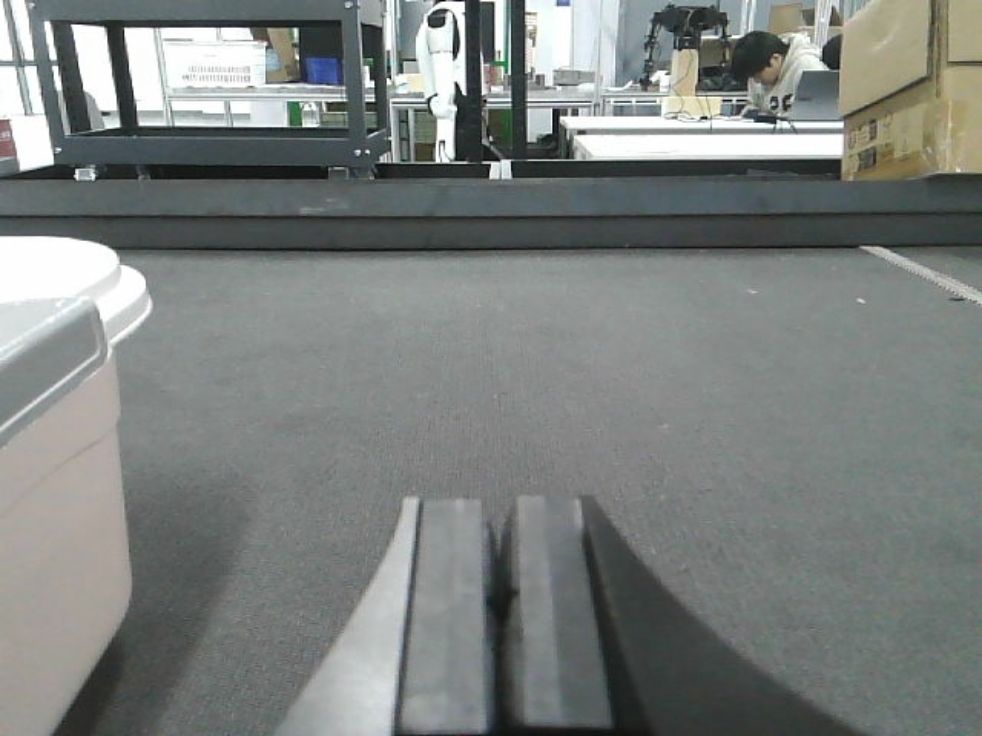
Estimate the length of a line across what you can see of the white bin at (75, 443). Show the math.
Real size ≈ 16.9 cm
Edge pixels: (75, 241), (75, 693)
Size in pixels = 693 - 241 = 452 px
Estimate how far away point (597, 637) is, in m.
0.083
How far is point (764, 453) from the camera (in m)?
0.461
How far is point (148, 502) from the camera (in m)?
0.422
